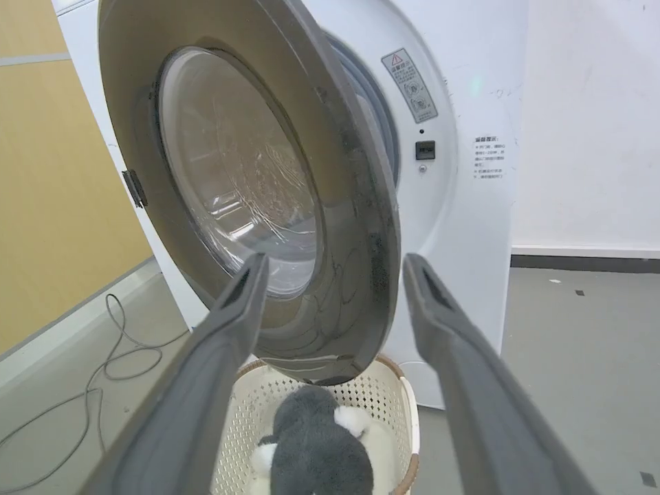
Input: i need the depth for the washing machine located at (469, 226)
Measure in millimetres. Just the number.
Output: 402
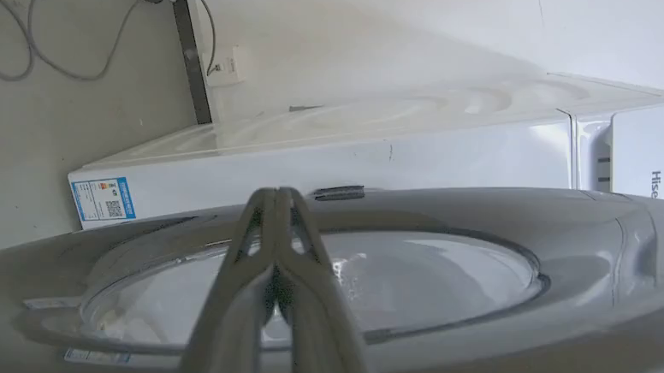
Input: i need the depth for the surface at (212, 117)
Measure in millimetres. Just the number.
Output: 1096
